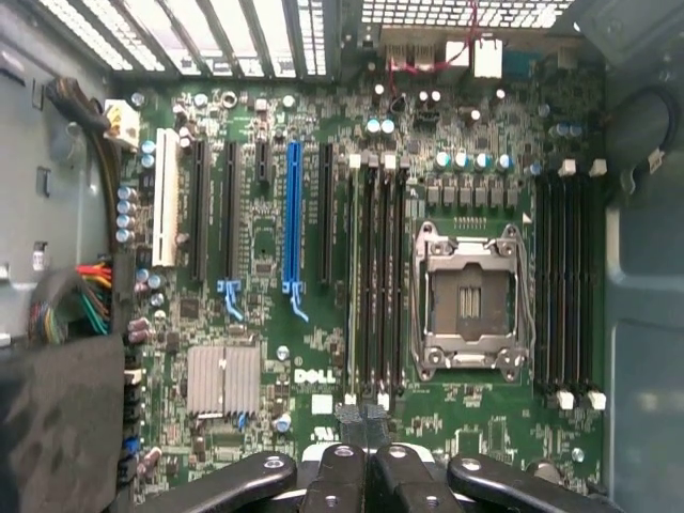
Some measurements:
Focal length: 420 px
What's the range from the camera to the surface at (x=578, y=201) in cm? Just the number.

27.7

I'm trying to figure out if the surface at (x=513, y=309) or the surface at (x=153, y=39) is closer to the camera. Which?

surface at (x=153, y=39)

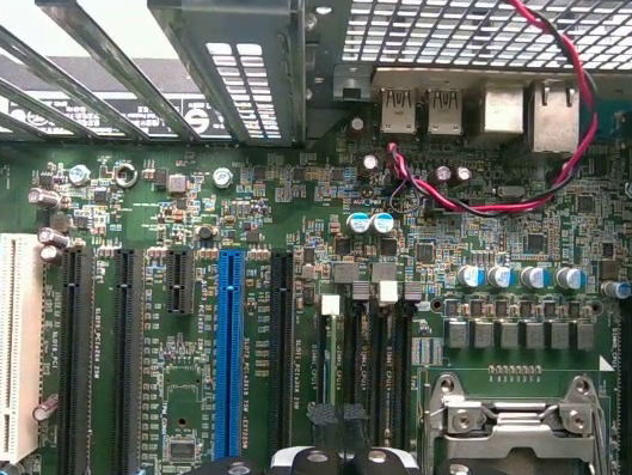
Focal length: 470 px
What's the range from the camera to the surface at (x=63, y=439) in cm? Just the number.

18.0

